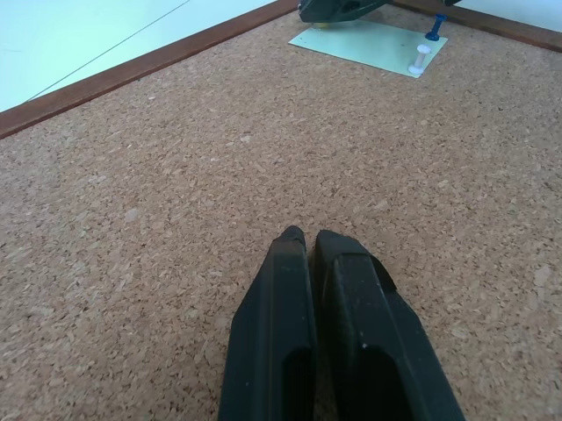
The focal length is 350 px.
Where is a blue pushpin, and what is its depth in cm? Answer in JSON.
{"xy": [432, 35], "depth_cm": 18.7}
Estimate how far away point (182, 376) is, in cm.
8.3
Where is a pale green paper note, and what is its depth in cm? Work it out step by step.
Pixel: (373, 44)
Edges: (305, 30), (432, 58)
Size in pixels = sqrt((432 - 305)^2 + (58 - 30)^2) = 130 px
Real size ≈ 7.4 cm
Distance = focal length * real size / size in pixels = 350 * 7.4 / 130 = 19.9 cm
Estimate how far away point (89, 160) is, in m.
0.135
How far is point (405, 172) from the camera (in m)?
0.124
